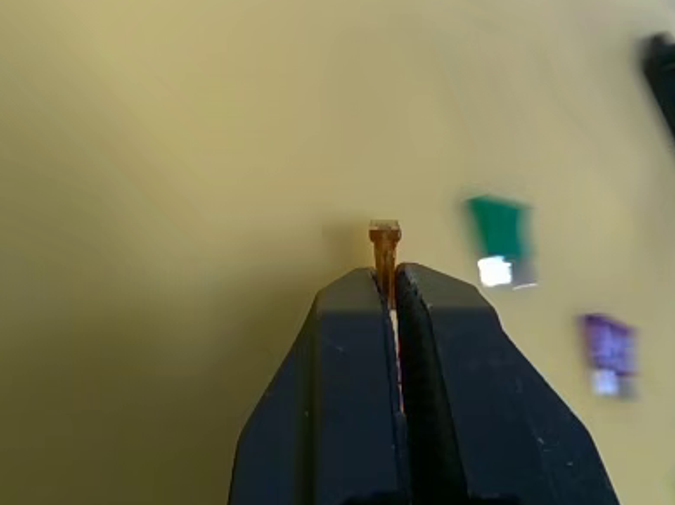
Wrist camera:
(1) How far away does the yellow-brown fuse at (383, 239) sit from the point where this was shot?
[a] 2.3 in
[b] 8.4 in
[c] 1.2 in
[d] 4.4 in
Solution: d
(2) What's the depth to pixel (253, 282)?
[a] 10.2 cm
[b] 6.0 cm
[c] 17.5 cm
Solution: a
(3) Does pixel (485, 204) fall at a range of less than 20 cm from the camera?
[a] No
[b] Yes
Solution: b
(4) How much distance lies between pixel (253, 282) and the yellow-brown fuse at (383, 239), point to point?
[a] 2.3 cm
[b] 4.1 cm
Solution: a
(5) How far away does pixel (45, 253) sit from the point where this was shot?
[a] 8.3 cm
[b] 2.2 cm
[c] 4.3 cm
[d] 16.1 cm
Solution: a
